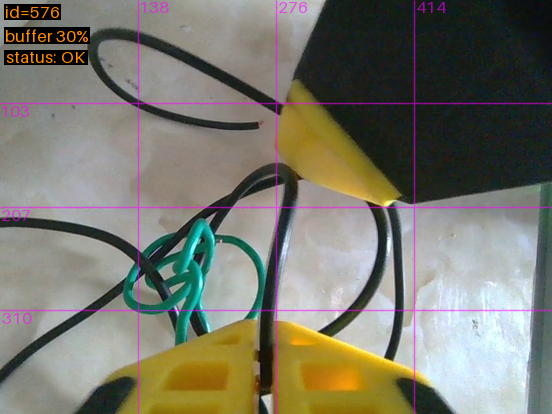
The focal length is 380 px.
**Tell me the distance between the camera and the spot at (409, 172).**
The spot at (409, 172) sits about 7.4 centimeters away.

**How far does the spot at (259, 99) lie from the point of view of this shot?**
The spot at (259, 99) sits about 17.0 centimeters away.

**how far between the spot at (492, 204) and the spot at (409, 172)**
Straight line: 15.2 centimeters.

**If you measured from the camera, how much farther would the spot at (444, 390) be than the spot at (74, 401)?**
Approximately 4.2 centimeters.

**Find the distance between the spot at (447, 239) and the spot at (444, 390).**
Around 6.7 centimeters, point to point.

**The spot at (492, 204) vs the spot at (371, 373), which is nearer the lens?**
The spot at (371, 373) is nearer.

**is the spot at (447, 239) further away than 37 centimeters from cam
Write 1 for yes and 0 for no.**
0

